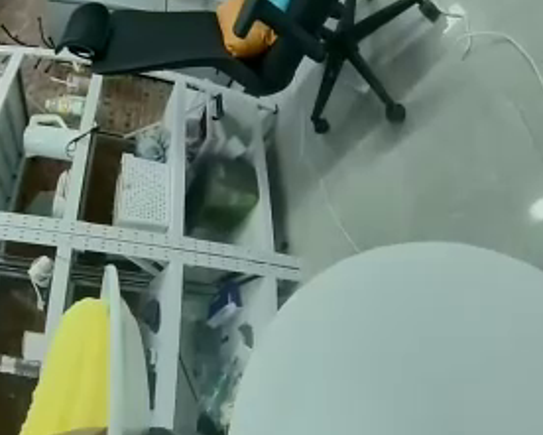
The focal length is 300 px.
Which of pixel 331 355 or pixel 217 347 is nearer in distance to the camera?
pixel 331 355

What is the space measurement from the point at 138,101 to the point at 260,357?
2.146m

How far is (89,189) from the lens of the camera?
1.505 metres

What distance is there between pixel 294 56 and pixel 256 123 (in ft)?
2.176

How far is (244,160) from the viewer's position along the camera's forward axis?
143.0 cm

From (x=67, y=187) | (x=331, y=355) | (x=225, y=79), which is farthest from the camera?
(x=225, y=79)

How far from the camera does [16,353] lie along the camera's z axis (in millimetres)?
960

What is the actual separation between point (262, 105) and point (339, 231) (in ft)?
2.795

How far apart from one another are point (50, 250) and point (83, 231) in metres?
0.620

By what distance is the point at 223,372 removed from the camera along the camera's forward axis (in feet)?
3.815

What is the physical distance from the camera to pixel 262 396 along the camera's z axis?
13.96 inches

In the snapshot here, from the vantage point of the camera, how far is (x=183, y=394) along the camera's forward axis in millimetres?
1275

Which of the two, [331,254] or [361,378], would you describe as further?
[331,254]

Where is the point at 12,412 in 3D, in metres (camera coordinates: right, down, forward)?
(-1.145, 0.910, 0.829)

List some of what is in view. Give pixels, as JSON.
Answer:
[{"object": "table", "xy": [451, 418]}, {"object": "plate", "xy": [119, 359]}, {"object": "corn", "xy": [67, 371]}]

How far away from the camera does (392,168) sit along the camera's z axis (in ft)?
3.424

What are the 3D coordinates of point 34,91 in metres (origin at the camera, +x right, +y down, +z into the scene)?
(-1.473, -0.966, 1.576)

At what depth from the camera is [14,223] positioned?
736 millimetres
